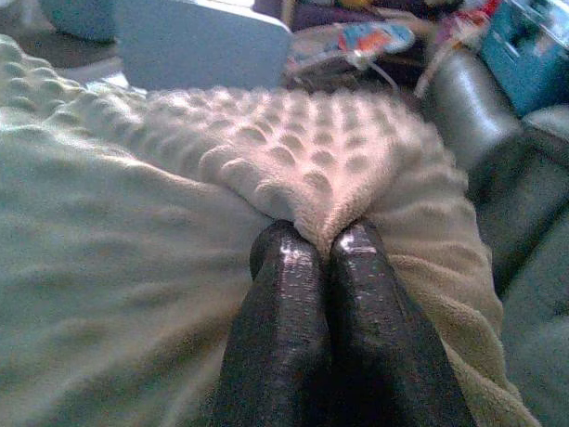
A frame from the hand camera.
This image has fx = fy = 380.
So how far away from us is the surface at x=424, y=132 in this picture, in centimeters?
16.2

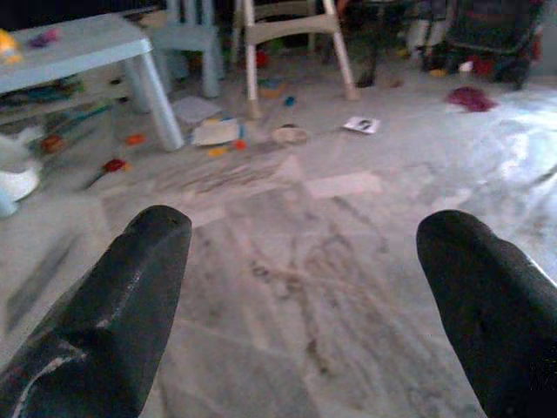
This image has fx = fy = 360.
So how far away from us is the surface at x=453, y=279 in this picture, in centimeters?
8.5

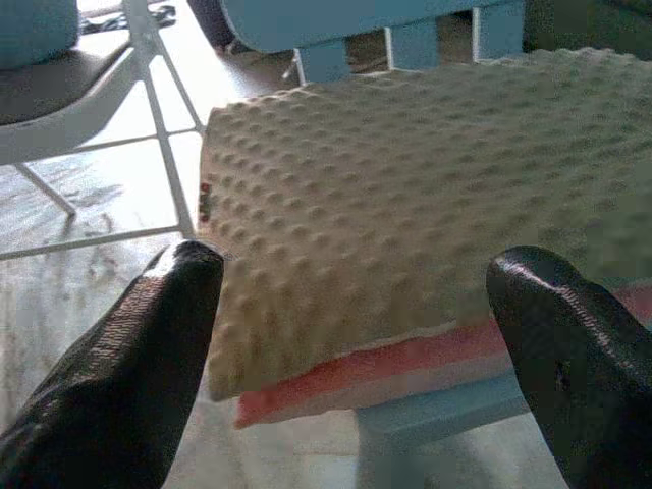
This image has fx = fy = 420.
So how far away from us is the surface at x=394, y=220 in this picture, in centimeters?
24.9

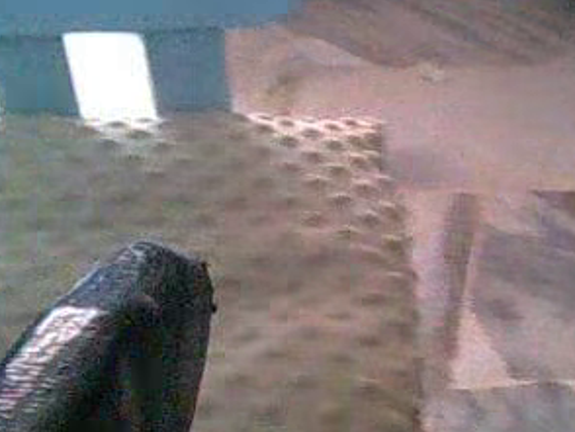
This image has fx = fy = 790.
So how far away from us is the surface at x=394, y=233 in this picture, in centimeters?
38.7

